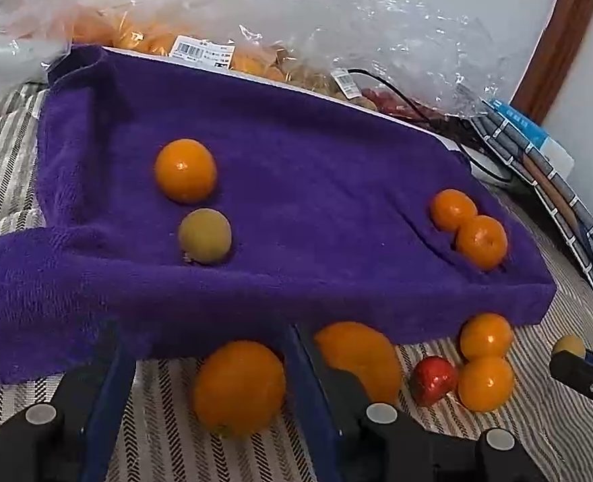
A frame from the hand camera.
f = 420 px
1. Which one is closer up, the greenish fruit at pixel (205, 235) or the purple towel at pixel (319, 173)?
The closer one is the greenish fruit.
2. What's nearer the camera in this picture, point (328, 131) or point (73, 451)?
Point (73, 451), I think.
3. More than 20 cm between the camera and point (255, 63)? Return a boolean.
True
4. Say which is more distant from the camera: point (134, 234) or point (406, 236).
Point (406, 236) is more distant.
